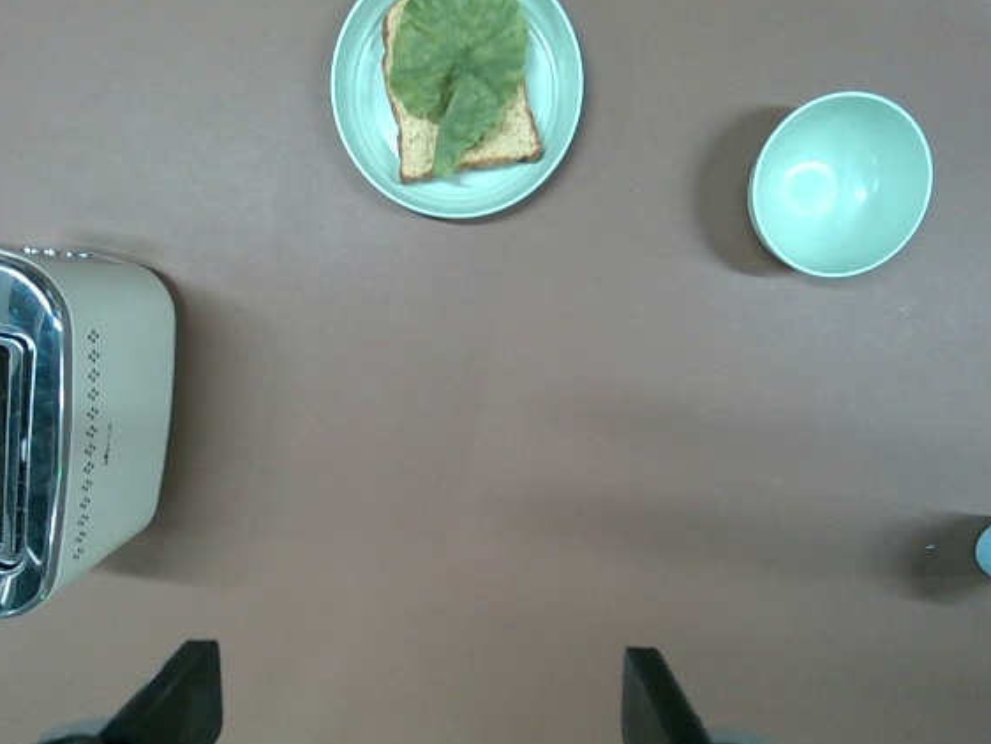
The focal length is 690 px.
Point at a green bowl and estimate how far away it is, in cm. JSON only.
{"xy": [841, 175], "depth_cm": 54.9}
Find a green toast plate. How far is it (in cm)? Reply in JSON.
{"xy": [556, 81], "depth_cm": 54.2}
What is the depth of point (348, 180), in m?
0.573
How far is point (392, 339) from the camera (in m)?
0.599
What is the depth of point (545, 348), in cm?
59.7
